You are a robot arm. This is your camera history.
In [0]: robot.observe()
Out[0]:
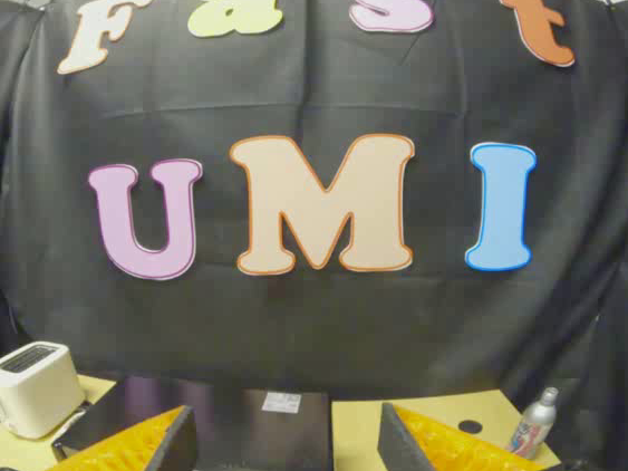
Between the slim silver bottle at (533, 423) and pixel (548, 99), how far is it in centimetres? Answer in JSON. {"answer_cm": 78.6}
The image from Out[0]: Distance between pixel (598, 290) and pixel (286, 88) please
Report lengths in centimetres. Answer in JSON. {"answer_cm": 94.5}
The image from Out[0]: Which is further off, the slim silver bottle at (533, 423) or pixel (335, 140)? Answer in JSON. {"answer": "pixel (335, 140)"}
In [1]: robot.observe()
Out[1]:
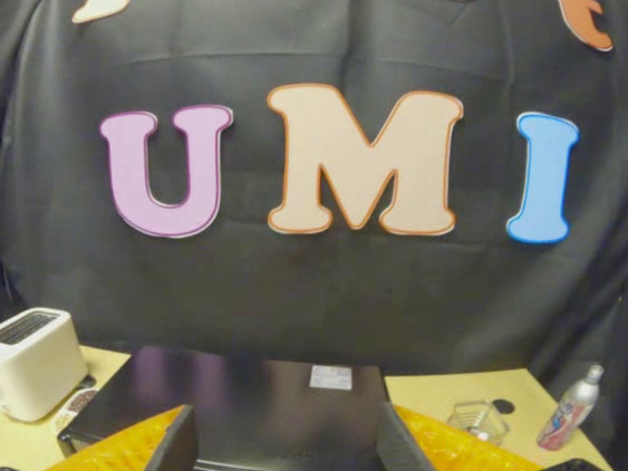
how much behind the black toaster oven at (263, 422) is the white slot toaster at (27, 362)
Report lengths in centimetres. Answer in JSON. {"answer_cm": 10.5}
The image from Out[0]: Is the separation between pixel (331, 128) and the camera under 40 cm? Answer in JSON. {"answer": false}
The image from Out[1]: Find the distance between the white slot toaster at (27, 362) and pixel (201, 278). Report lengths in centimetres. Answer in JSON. {"answer_cm": 40.8}
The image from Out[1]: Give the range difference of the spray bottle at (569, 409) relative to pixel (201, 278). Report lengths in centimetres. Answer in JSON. {"answer_cm": -31.7}
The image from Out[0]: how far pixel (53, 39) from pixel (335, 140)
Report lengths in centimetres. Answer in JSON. {"answer_cm": 94.7}
